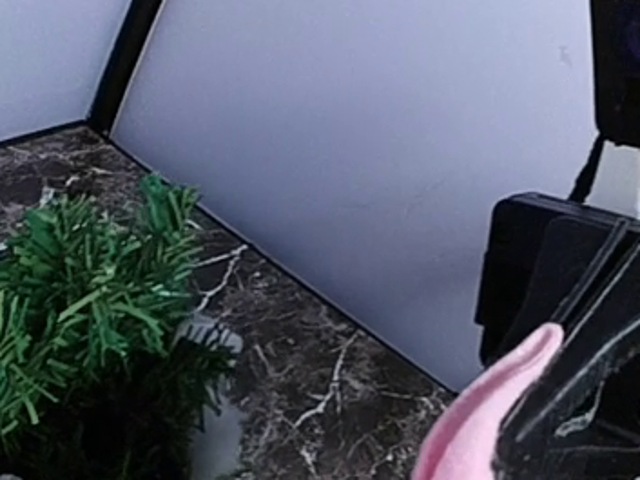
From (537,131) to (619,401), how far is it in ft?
1.840

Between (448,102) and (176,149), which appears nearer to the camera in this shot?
(448,102)

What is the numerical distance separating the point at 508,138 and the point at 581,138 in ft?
0.270

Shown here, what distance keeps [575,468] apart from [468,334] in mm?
653

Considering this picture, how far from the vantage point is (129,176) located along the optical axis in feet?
2.539

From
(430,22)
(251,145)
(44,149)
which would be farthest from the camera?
(251,145)

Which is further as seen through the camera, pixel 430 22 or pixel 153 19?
pixel 153 19

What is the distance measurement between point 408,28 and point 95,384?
603 mm

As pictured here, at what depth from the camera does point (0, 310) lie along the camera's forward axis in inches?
6.40

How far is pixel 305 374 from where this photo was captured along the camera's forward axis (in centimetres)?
63.1

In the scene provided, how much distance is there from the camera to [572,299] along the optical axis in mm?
137

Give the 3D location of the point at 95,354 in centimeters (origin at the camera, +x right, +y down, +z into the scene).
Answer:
(-6.6, 3.2, 17.2)

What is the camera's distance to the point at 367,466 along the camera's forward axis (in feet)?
1.847

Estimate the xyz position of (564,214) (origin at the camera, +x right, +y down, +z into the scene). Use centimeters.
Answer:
(6.9, -0.8, 16.7)

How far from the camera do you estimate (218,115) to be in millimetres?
823

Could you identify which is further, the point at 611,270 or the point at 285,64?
the point at 285,64

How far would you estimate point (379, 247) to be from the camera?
2.558ft

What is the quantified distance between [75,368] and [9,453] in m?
0.034

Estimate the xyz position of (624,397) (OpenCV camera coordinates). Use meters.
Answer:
(0.080, 0.041, 0.147)

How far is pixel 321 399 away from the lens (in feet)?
2.007

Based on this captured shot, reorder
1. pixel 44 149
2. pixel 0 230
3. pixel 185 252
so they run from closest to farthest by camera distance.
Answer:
pixel 185 252 → pixel 0 230 → pixel 44 149

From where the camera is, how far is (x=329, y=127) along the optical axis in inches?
30.00

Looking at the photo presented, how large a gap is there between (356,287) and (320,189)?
13.6 centimetres
